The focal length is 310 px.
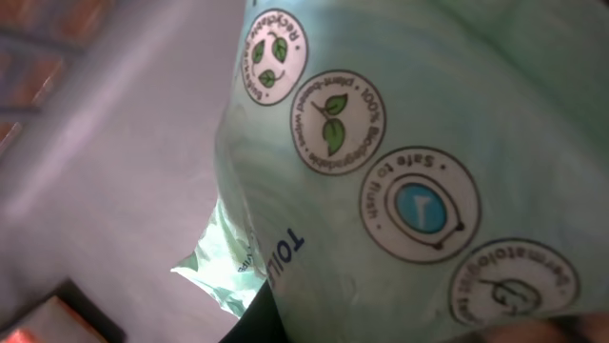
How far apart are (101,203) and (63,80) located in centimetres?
6.4

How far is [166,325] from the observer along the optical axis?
0.600 ft

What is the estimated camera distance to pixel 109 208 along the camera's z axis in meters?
0.164

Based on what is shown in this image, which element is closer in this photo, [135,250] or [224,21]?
[224,21]

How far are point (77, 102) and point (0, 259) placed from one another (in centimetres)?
11.4

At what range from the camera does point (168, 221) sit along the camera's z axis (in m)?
0.164

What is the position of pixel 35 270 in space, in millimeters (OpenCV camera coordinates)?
(-158, 57, 179)

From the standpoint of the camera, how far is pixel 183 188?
15.7 centimetres

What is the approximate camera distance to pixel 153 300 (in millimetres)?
179

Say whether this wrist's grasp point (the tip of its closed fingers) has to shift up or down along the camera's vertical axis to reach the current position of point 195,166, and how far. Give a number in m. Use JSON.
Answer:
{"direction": "up", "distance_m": 0.037}

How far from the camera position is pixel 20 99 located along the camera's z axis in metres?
0.124

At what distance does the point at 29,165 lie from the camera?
0.153 meters

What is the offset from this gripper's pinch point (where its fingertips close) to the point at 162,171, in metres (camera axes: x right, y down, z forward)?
(-0.072, -0.034, 0.061)

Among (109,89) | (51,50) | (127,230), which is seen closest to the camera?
(51,50)

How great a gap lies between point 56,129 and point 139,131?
1.53 inches

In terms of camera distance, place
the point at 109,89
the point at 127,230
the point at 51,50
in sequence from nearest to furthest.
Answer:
the point at 51,50
the point at 109,89
the point at 127,230

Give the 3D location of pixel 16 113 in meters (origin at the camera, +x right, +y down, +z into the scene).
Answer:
(-0.122, -0.024, 0.128)

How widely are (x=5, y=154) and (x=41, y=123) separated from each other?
0.023 m

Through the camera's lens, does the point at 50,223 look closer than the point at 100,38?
No

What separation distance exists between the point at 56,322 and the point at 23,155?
0.301 ft

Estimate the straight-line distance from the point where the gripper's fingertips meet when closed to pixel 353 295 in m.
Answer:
0.042

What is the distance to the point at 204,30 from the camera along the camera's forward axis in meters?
0.135

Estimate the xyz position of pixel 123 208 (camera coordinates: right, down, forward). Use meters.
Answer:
(-0.098, 0.019, 0.163)

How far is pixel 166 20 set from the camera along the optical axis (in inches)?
5.27

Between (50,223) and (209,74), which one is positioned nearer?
(209,74)

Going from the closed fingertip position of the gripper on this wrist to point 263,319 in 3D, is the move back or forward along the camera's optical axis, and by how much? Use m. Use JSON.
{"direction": "back", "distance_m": 0.032}

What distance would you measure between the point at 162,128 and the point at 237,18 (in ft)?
0.205
